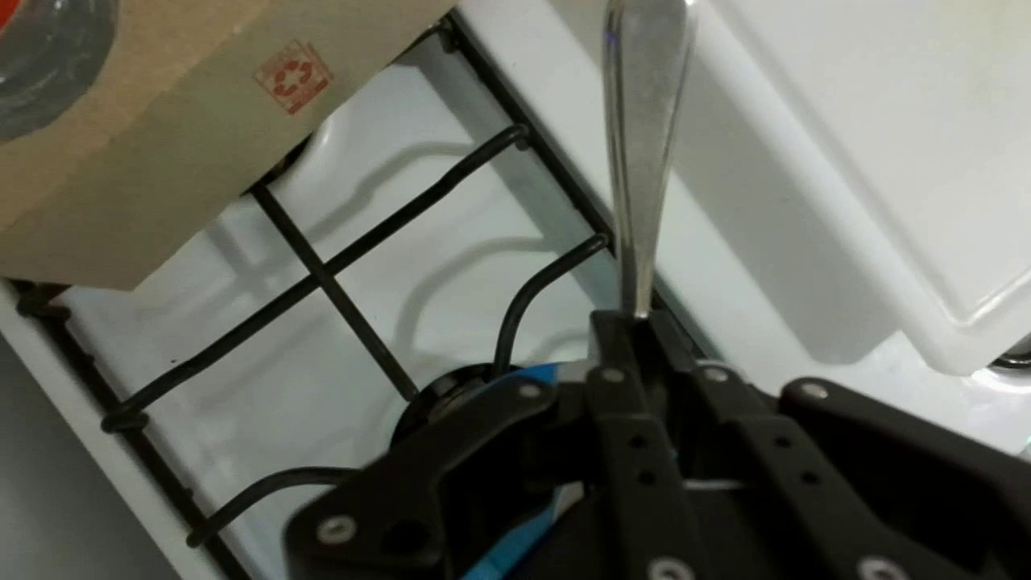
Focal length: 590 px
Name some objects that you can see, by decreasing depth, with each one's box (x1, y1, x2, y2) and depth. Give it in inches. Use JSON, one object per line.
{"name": "black stove burner", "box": [390, 363, 493, 448], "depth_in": 11.9}
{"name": "white gas stove", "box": [0, 0, 1031, 578], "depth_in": 11.6}
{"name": "black stove grate", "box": [13, 12, 614, 578], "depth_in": 9.8}
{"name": "white plastic tray", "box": [713, 0, 1031, 374], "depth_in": 9.5}
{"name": "cardboard box", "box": [0, 0, 454, 289], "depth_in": 7.0}
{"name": "clear tape roll", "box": [0, 0, 118, 142], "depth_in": 6.0}

